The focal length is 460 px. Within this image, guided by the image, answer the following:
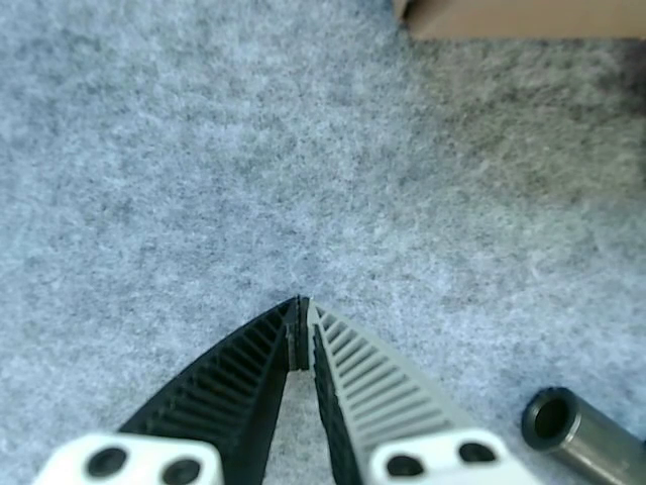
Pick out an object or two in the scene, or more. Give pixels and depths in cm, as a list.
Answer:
- loose sleeve (577,442): 10.2 cm

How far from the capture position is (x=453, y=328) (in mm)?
109

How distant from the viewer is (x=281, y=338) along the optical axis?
0.332ft

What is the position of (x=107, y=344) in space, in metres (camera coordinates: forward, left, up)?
(0.110, 0.050, -0.026)

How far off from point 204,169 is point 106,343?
49 millimetres

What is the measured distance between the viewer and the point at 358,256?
10.3 cm

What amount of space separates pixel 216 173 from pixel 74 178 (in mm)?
31

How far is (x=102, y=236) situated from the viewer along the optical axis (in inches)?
4.05

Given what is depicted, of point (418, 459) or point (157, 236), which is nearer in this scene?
point (418, 459)

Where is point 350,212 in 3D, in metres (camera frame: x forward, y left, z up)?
(0.100, -0.008, 0.005)

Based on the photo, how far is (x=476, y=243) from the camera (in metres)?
0.105

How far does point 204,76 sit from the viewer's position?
0.092 metres

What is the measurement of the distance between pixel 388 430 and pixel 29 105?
9.4cm

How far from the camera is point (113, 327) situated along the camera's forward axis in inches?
4.28

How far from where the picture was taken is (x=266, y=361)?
0.096m

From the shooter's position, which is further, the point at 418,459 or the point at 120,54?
the point at 120,54

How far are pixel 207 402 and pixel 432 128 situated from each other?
70 mm

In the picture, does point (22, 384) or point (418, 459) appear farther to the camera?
point (22, 384)
